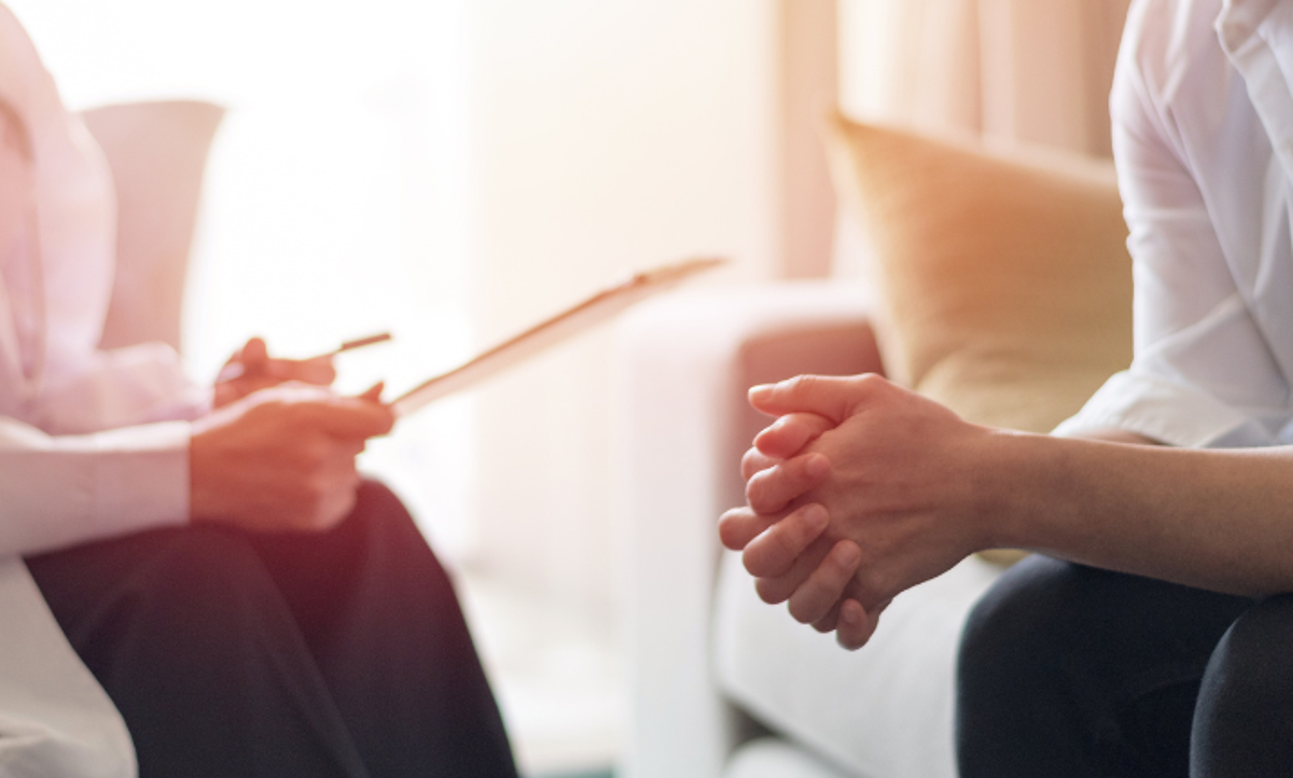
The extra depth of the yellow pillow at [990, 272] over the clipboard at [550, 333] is 25.6cm.
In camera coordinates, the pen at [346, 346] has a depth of 102.0cm.
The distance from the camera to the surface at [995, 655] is 85.8cm.
